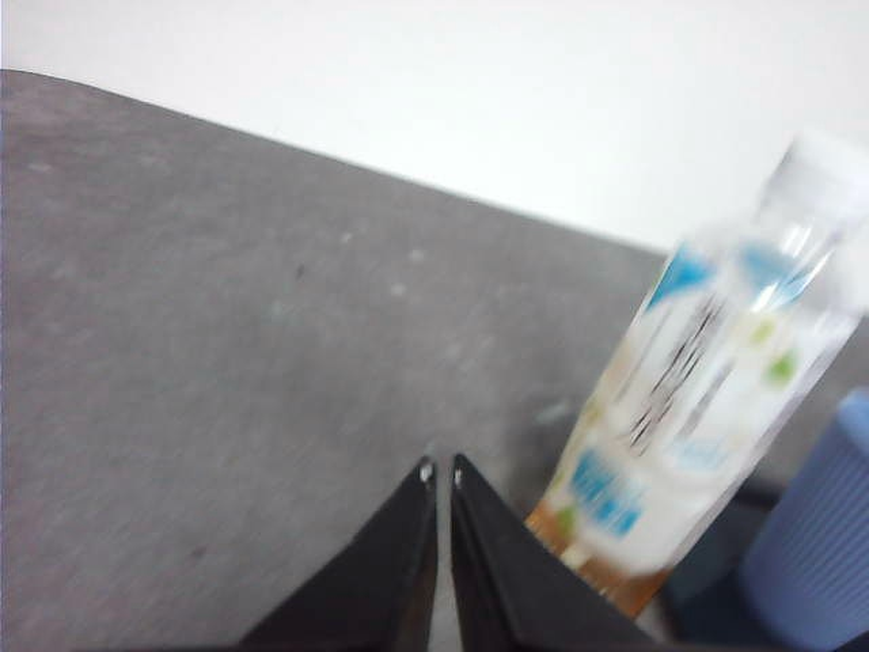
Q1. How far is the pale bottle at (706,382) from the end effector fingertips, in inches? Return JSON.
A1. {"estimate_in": 4.7}

